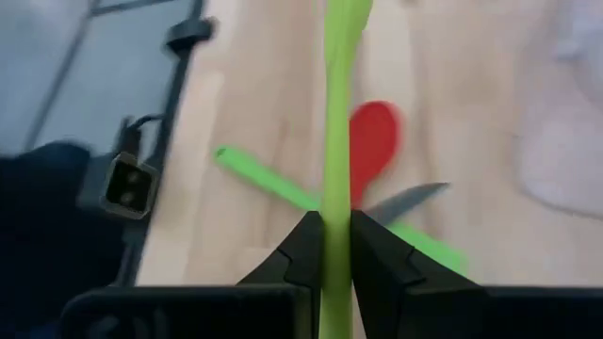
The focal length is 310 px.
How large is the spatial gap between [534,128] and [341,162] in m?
0.177

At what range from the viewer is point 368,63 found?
0.261 m

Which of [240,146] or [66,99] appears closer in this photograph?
[240,146]

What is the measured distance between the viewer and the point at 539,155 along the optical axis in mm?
199

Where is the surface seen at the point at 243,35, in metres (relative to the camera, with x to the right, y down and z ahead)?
(-0.062, -0.141, 0.315)

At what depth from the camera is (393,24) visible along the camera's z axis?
0.268 meters

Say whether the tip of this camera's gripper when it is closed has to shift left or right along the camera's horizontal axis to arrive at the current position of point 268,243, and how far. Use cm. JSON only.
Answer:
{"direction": "left", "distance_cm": 3.7}

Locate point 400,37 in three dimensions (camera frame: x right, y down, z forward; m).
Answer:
(0.085, -0.116, 0.262)

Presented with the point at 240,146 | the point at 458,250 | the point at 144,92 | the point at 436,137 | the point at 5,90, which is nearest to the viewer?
the point at 458,250

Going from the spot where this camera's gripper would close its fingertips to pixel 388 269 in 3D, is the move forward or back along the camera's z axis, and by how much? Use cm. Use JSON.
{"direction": "back", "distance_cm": 4.4}

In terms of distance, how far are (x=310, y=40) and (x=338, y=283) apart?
253 mm

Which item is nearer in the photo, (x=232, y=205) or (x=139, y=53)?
(x=232, y=205)

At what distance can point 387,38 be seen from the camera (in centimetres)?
26.5

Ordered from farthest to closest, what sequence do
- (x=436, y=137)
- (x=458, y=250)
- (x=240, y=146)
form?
(x=240, y=146) → (x=436, y=137) → (x=458, y=250)

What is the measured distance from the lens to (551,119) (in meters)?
0.205

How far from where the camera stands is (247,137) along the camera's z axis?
0.266 metres

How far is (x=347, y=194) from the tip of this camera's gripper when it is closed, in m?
0.013

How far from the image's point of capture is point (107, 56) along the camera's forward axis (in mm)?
1743

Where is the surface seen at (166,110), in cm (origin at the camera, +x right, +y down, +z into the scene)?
(-13.8, -6.1, 30.6)

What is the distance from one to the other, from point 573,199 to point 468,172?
60 millimetres

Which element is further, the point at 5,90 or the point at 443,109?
the point at 5,90

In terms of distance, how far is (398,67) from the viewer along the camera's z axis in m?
0.252

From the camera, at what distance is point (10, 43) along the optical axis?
2.086m

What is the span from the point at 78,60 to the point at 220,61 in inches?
80.29

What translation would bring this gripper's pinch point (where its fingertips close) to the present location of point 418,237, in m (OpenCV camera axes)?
(0.058, 0.021, 0.070)

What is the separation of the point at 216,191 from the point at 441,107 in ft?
0.628

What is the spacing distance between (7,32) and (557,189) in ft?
10.407
